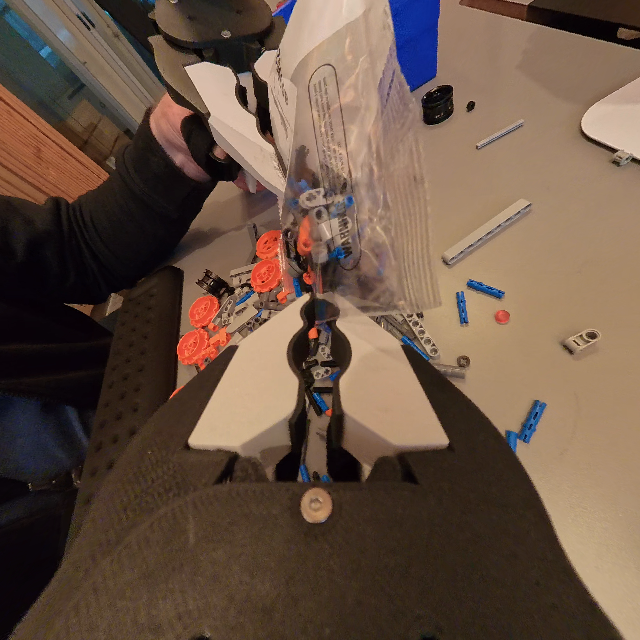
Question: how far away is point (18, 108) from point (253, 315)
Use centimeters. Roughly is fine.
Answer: around 67 cm

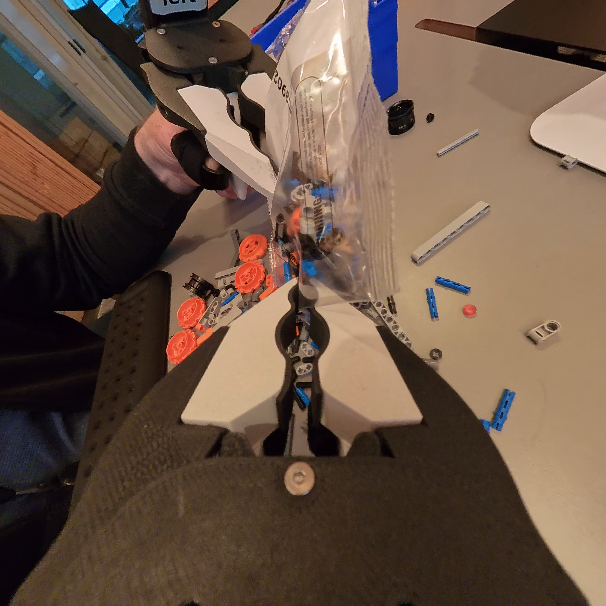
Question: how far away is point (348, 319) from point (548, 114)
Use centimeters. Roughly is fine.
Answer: around 28 cm

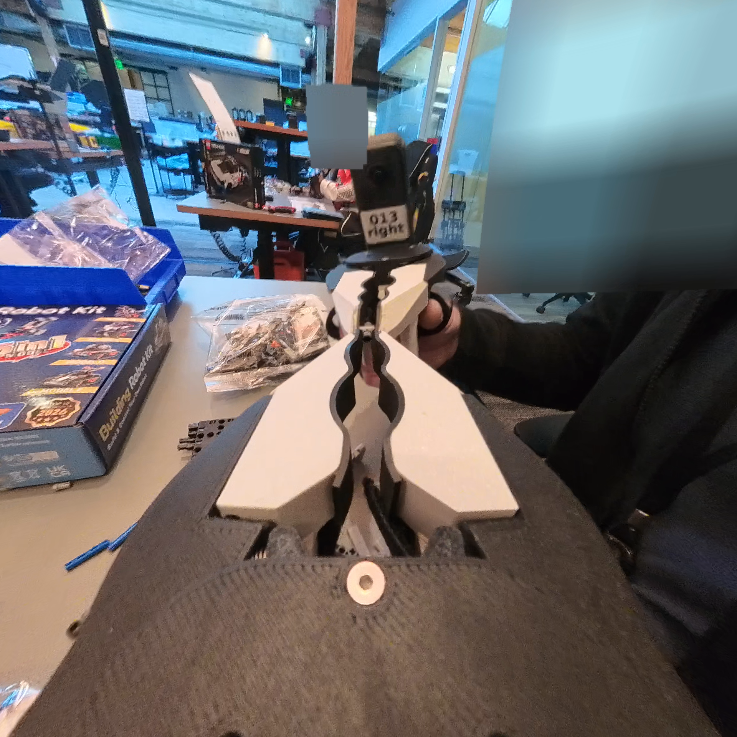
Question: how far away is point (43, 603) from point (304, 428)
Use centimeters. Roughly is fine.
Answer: around 25 cm

